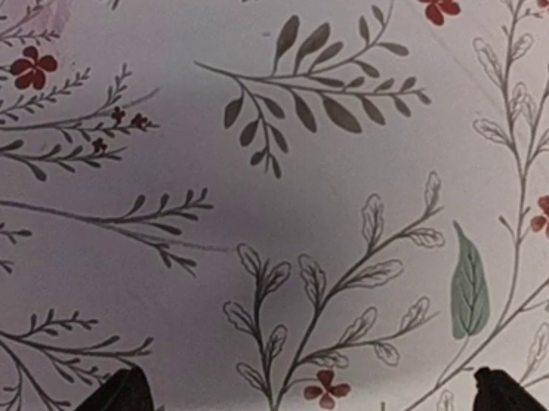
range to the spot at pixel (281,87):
14.1 cm
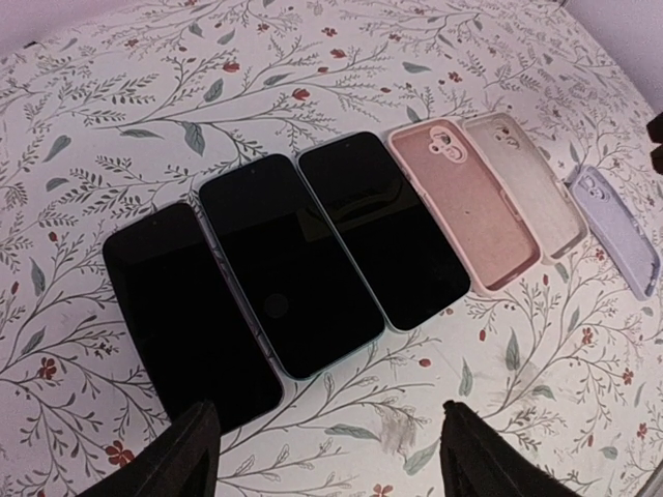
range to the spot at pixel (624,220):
30.2 cm
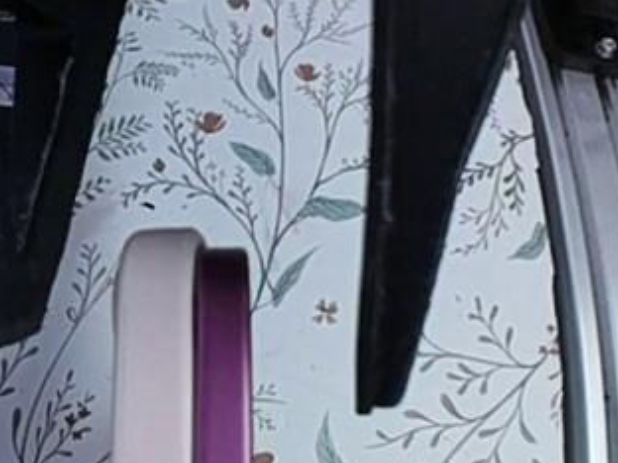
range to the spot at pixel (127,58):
30.5 cm
